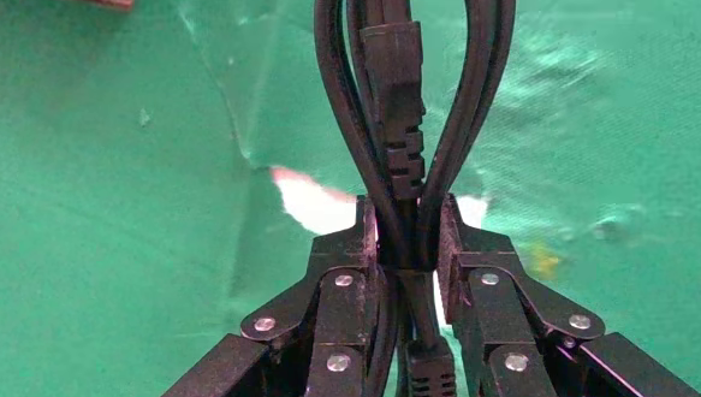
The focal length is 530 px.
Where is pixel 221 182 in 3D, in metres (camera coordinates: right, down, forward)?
(-0.066, -0.008, 0.274)

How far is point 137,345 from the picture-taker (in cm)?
31.2

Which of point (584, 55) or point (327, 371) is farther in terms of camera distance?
point (584, 55)

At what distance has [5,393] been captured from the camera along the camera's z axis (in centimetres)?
36.2

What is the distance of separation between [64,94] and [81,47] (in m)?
0.029

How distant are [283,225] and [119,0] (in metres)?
0.142

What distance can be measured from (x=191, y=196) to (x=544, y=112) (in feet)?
0.594

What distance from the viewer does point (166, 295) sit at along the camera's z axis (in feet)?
0.979

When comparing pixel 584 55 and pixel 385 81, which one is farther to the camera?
pixel 584 55

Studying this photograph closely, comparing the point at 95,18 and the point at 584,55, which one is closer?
the point at 584,55

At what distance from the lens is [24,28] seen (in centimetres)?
30.4

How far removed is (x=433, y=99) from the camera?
0.231 meters

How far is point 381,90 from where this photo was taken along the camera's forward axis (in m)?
0.135

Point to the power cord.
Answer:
(414, 95)

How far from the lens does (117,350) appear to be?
0.319 m

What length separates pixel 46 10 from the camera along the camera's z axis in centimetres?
29.6

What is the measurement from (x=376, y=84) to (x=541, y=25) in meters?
0.110

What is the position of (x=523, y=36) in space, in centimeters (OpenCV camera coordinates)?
(7.1, -6.6, 21.2)
